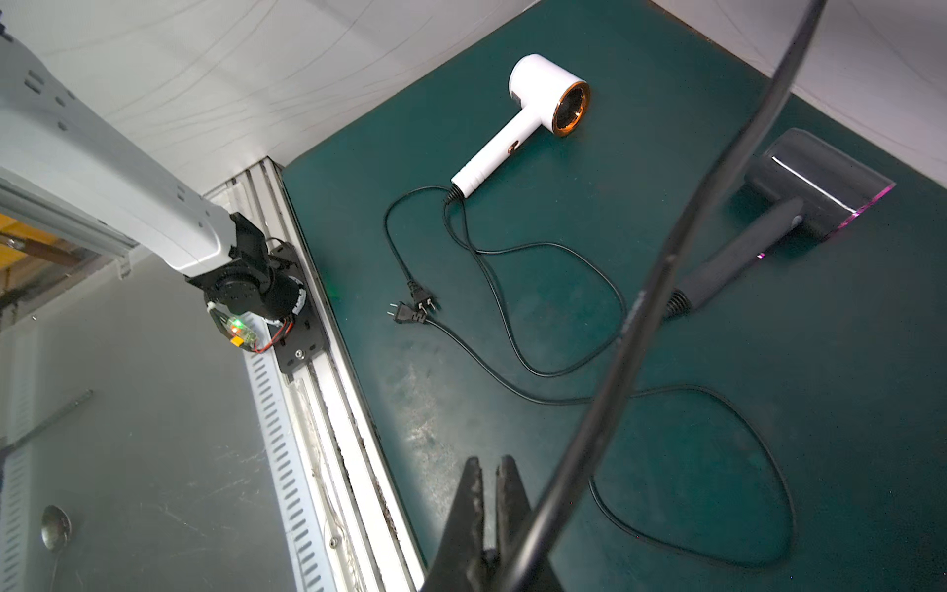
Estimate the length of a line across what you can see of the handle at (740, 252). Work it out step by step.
Actual size ≈ 16.7 cm
Edge pixels: (686, 297), (803, 202)
Size in the image = √((803 − 686)² + (297 − 202)²) = 151 px
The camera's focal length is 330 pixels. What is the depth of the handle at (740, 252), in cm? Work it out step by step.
Depth = focal length × actual size / size in the image = 330 × 16.7 / 151 = 36.5 cm
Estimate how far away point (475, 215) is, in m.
0.508
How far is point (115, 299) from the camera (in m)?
0.581
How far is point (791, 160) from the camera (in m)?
0.379
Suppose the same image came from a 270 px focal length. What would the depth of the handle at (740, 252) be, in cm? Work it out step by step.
Depth = focal length × actual size / size in the image = 270 × 16.7 / 151 = 29.9 cm
